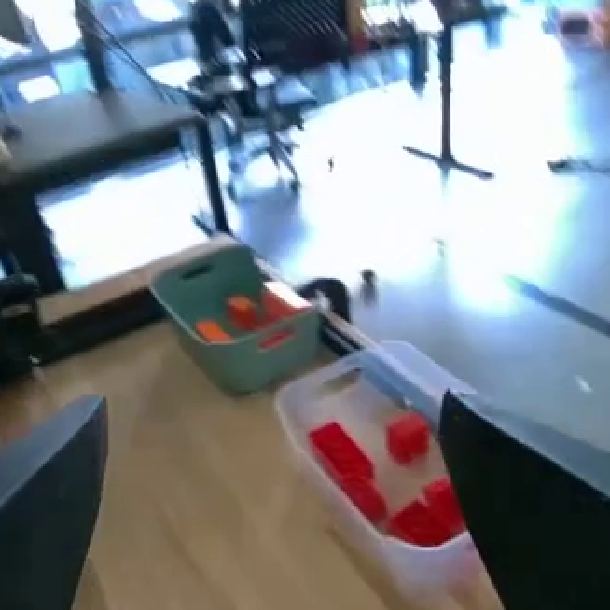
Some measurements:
In the photo, does the red blocks seen at 357,482 appear to the left of the hand? Answer yes or no.
no
How far must I push the gripper forward so the fingertips line up with the red blocks seen at 357,482?
320 millimeters
